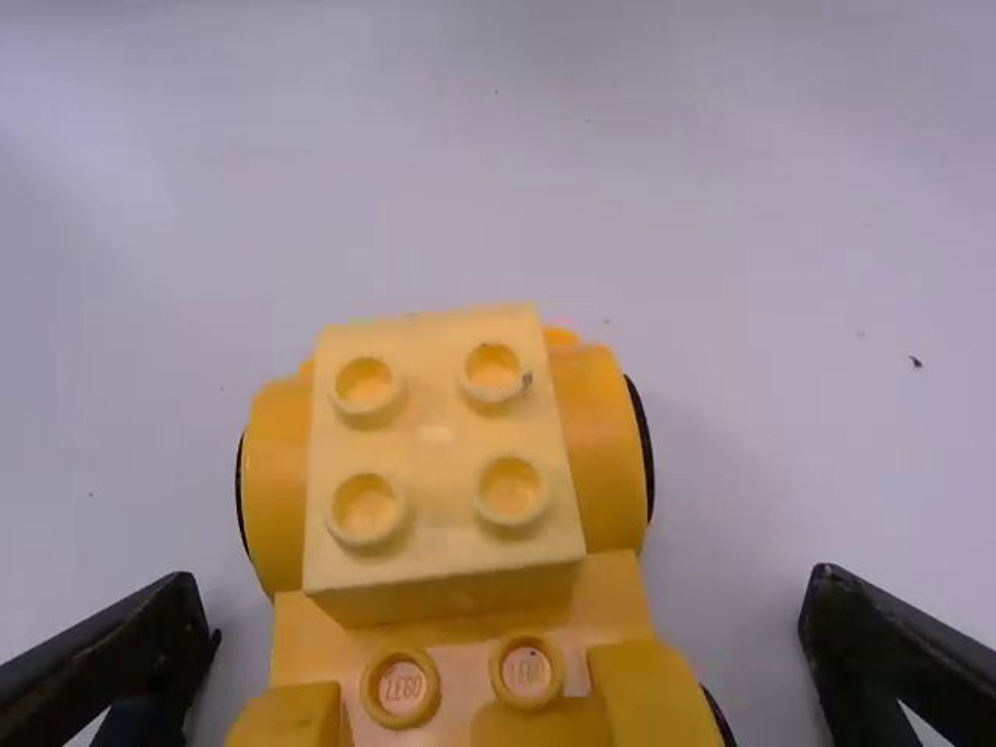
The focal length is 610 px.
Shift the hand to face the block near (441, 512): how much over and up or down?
0.7 centimetres left, 2.9 centimetres up.
